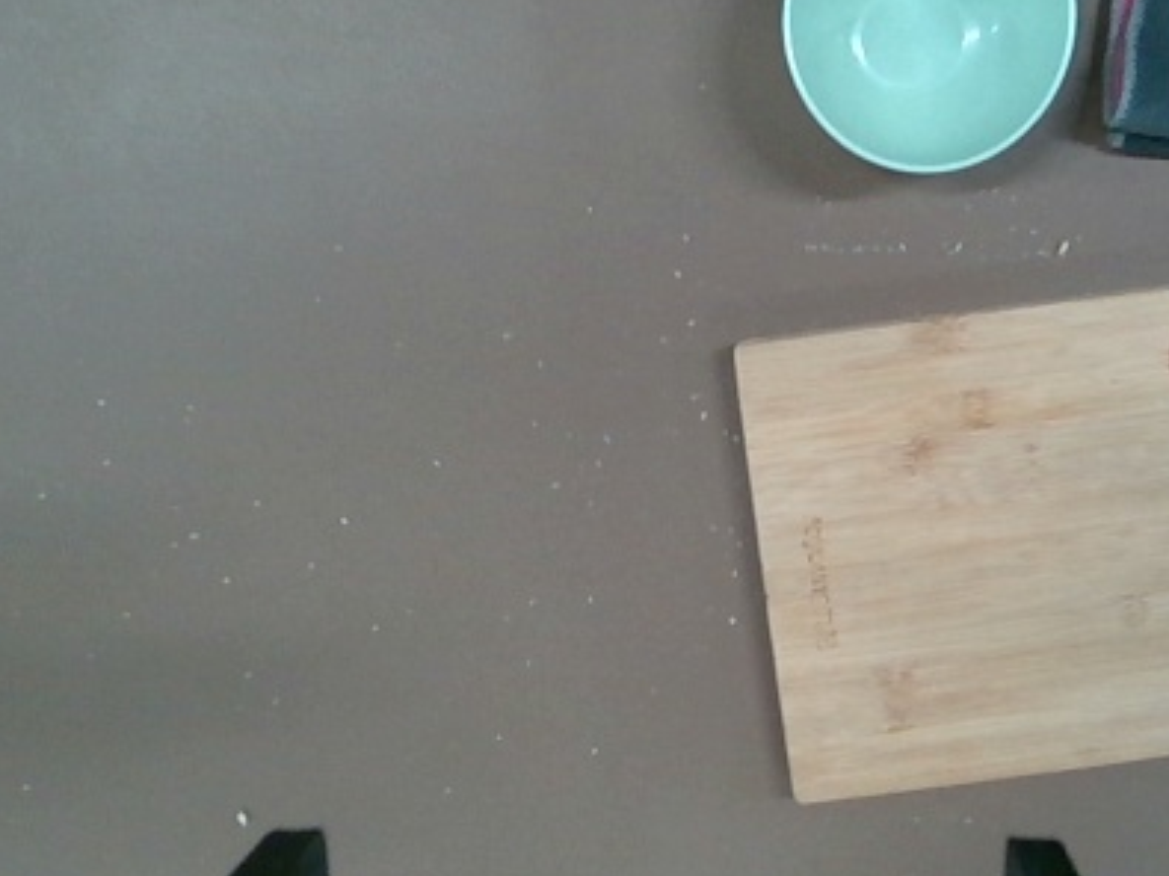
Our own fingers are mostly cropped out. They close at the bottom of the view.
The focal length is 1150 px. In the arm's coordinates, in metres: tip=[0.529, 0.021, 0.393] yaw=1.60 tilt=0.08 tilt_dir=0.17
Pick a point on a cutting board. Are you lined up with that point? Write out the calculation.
Cutting board: pixel (1004, 584)
Spot straight below the gripper: (712, 411)
Gap right in the image ≈ 0.141 m
Gap up in the image ≈ -0.086 m
Image right, in the arm's axes = (cos(yaw), sin(yaw)) = (cos(1.60), sin(1.60)) = (-0.029, 1.000)
Image up, in the arm's axes = (-sin(yaw), cos(yaw)) = (-1.000, -0.029)
Move = gap right × image right + gap up × image up = 0.141 × (-0.029, 1.000) + (-0.086) × (-1.000, -0.029) = (0.082, 0.143) m
New position = tip + move = (0.529, 0.021) + (0.082, 0.143) = (0.611, 0.164) m
Distance to move = √(0.082² + 0.143²) = 0.165 m
Lined up (within 0.02 m)? 0.165 ≥ 0.02, so no
